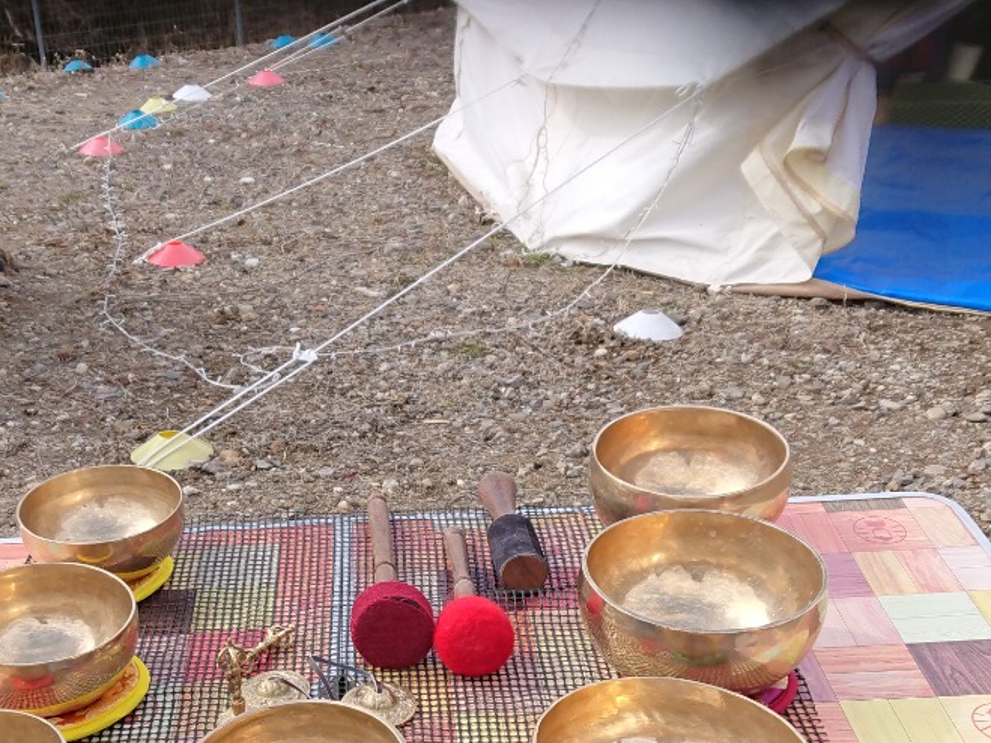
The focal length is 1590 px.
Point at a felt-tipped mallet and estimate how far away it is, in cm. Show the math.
Pixel: (390, 605)
Edge pixels: (376, 494), (397, 670)
Size in the image = √((397 - 376)² + (670 - 494)²) = 177 px
Real size ≈ 15.4 cm
Distance = focal length · real size / size in the image = 1590 · 15.4 / 177 = 138.3 cm
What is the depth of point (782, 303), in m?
3.230
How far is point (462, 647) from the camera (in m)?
1.370
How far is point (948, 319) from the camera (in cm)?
312.5
